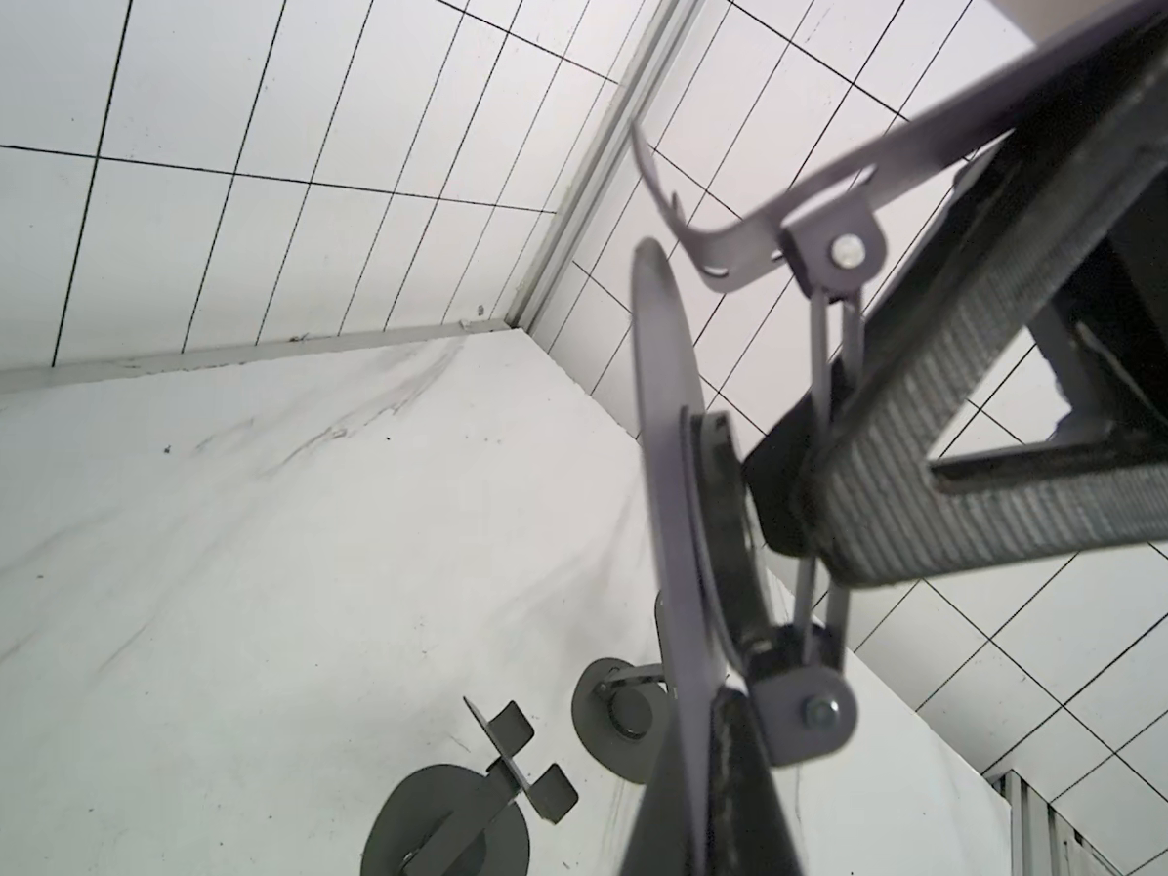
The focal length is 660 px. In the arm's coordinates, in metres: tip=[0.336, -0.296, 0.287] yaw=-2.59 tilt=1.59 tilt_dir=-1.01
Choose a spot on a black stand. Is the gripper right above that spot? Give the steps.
Black stand: pixel (447, 842)
Going straight down, the gripper lands at: (680, 723)
Offset right in the image ≈ 0.035 m, after correcting for the viewing angle (in raw pixels, the point is left of the landing spot)
Offset up in the image ≈ 0.126 m, after correcting for the viewing angle (in raw pixels, the point is below the landing spot)
Image right, in the arm's axes = (cos(yaw), sin(yaw)) = (cos(-2.59), sin(-2.59)) = (-0.852, -0.524)
Image up, in the arm's axes = (-sin(yaw), cos(yaw)) = (0.524, -0.852)
Move = offset right * image right + offset up * image up = 0.035 * (-0.852, -0.524) + 0.126 * (0.524, -0.852) = (0.036, -0.126) m
New position = tip + move = (0.336, -0.296) + (0.036, -0.126) = (0.372, -0.422) m
Length of the move = sqrt(0.036^2 + (-0.126)^2) = 0.131 m
Lined up (within 0.02 m)? 0.131 >= 0.02, so no
